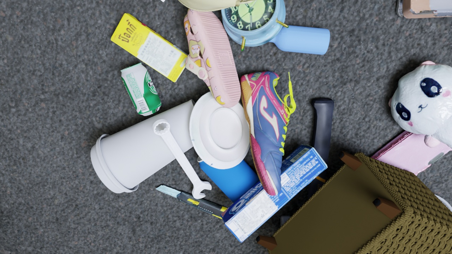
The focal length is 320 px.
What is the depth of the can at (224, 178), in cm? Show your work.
Edges: (198, 158), (237, 199)
Actual span ≈ 12.0 cm
Span in pixels = sqrt((237 - 198)^2 + (199 - 158)^2) = 57 px
Distance from the camera = focal length * actual span / span in pixels = 320 * 12.0 / 57 = 67.4 cm
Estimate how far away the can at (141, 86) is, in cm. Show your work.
Edges: (130, 66), (151, 113)
Actual span ≈ 10.5 cm
Span in pixels = sqrt((151 - 130)^2 + (113 - 66)^2) = 51 px
Distance from the camera = focal length * actual span / span in pixels = 320 * 10.5 / 51 = 65.9 cm
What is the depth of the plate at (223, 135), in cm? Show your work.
Edges: (210, 92), (210, 166)
Actual span ≈ 14.5 cm
Span in pixels = 166 - 92 = 74 px
Distance from the camera = focal length * actual span / span in pixels = 320 * 14.5 / 74 = 62.7 cm
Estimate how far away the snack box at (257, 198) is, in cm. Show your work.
Edges: (229, 230), (317, 152)
Actual span ≈ 23.3 cm
Span in pixels = sqrt((317 - 229)^2 + (230 - 152)^2) = 118 px
Distance from the camera = focal length * actual span / span in pixels = 320 * 23.3 / 118 = 63.2 cm
